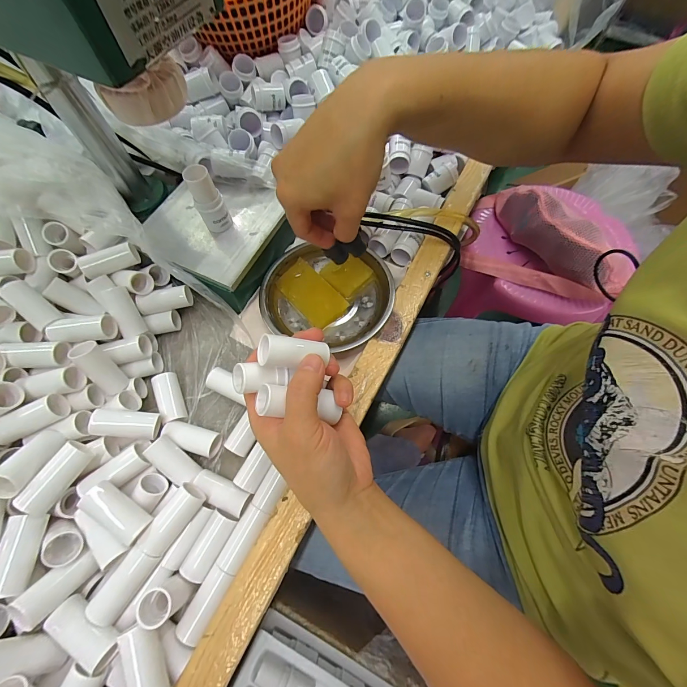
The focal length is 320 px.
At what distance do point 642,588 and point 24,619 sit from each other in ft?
1.18

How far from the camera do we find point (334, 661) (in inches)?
14.17

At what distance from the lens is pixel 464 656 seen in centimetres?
19.2

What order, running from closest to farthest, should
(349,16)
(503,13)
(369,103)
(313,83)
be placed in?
(369,103) → (313,83) → (349,16) → (503,13)

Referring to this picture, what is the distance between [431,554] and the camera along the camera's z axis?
0.22 m

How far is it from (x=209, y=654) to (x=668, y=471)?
297mm

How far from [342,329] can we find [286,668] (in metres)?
0.34

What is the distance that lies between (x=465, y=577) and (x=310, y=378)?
0.587 ft

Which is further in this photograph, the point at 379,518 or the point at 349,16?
the point at 349,16

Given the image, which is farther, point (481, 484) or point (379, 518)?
point (481, 484)

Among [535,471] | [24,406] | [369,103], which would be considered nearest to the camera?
[369,103]

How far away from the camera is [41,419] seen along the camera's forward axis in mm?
246

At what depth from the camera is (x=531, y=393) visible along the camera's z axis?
33.7 centimetres

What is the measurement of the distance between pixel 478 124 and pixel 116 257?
1.081 feet

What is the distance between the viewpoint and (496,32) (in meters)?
0.43

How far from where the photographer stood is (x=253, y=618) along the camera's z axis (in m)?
0.22

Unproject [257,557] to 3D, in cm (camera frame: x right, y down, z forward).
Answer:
(-6.2, 15.5, 23.1)

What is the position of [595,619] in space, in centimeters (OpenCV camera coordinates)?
(20.6, 22.6, 26.1)

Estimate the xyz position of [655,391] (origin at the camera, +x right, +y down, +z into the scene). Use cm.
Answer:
(19.4, 3.0, 19.9)

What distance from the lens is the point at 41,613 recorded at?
0.661 feet

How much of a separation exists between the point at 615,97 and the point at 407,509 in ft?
1.41

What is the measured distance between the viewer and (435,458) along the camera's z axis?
1.621ft

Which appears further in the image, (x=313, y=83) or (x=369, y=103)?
(x=313, y=83)
